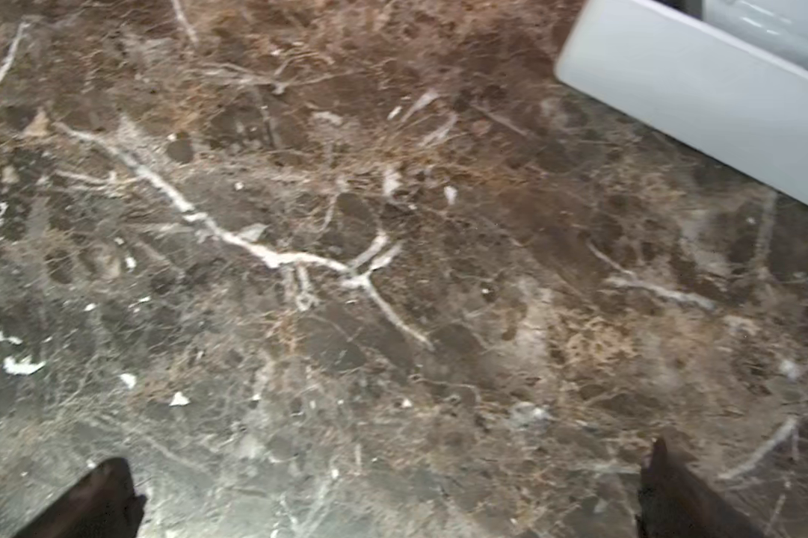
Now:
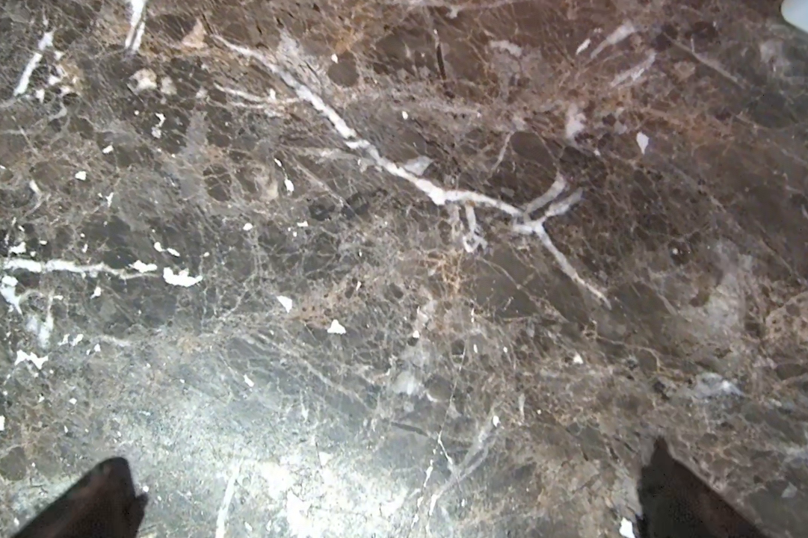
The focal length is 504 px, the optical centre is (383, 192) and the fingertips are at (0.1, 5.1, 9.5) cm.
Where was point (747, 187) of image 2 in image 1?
[541, 228]
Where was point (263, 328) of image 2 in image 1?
[106, 408]
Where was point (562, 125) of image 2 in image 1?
[380, 184]
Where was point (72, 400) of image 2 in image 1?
out of view
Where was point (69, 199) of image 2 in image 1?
out of view
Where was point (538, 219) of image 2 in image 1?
[364, 273]
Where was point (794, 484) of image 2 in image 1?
[604, 499]
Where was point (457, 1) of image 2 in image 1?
[283, 78]
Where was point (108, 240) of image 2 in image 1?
out of view
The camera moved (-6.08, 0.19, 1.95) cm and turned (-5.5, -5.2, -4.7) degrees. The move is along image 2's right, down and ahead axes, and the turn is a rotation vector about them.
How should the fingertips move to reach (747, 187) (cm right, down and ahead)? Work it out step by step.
Match in image 1: (541, 228)
Lens distortion: small
Without the rotation = (541, 228) rotated by (5.5, 5.2, 4.7) degrees = (591, 195)
Parallax in x = 591 − 747 = -156 px
Pixels from centre = 591 − 383 = 208 px
Depth = (focal length × move right − pixels from centre × move ahead) / parallax = (504 × (-6.08) − 208 × 1.95) / (-156) = (-3064.32 − 405.6) / (-156) = -3469.92 / (-156) = 22.2 cm
Right of the camera = (x − centre x) × depth / focal length = (747 − 383) × 22.2 / 504 = 16.0 cm
Down from the camera = (y − centre y) × depth / focal length = (187 − 192) × 22.2 / 504 = -0.2 cm
Offset = (right, down, depth) − fingertips = (16.0, -0.2, 22.2) − (0.1, 5.1, 9.5) = (15.9, -5.3, 12.7) cm
Between the fingers? no
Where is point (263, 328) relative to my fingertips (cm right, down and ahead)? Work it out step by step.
Match in image 1: (106, 408)
Lens distortion: small
Without the rotation = (106, 408) rotated by (5.5, 5.2, 4.7) degrees = (157, 325)
Parallax in x = 157 − 263 = -106 px
Pixels from centre = 157 − 383 = -226 px
Depth = (focal length × move right − pixels from centre × move ahead) / parallax = (504 × (-6.08) − (-226) × 1.95) / (-106) = (-3064.32 − (-440.7)) / (-106) = -2623.62 / (-106) = 24.8 cm
Right of the camera ≈ -5.9 cm
Down from the camera ≈ 6.2 cm
Offset = (right, down, depth) − fingertips = (-5.9, 6.2, 24.8) − (0.1, 5.1, 9.5) = (-6.0, 1.1, 15.3) cm
Between the fingers? no
